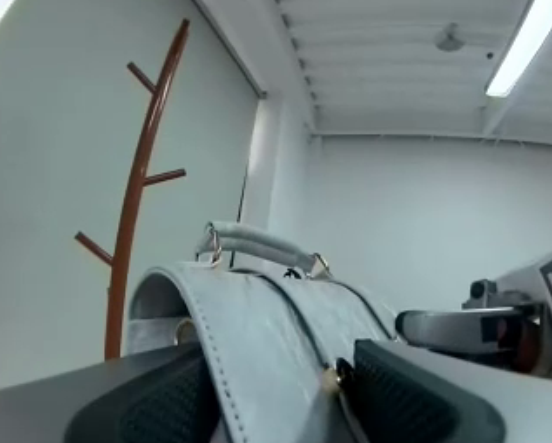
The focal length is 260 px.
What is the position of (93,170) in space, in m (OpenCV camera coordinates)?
(-0.654, -0.181, 0.824)

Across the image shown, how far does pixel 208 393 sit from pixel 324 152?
9.873 feet

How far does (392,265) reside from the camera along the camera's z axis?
246.4 centimetres

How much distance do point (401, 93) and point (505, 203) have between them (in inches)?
62.12

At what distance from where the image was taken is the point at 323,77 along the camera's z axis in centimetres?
221.4

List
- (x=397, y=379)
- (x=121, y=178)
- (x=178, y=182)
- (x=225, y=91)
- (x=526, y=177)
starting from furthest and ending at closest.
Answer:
(x=526, y=177)
(x=225, y=91)
(x=178, y=182)
(x=121, y=178)
(x=397, y=379)

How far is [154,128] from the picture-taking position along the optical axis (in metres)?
0.508

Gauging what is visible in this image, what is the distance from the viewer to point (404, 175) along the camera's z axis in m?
2.580

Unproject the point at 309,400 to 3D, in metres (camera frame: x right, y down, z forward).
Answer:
(0.011, 0.063, 0.082)

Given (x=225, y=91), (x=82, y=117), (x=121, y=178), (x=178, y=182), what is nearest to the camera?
(x=82, y=117)

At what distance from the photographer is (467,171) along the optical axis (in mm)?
2369

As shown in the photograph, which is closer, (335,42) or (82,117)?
(82,117)

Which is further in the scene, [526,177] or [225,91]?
[526,177]

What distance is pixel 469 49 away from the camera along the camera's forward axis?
1.500 meters

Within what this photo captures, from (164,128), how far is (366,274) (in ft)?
7.270

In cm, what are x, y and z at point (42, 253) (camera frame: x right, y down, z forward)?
(-72.9, 10.3, 66.5)

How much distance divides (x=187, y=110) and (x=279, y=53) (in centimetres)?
90.2

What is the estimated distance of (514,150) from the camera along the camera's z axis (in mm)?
2217

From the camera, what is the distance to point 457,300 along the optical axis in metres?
2.207

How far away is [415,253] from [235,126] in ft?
6.704

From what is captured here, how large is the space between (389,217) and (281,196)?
120.3cm

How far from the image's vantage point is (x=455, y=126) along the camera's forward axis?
2.367 metres

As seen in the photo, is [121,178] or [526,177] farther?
[526,177]
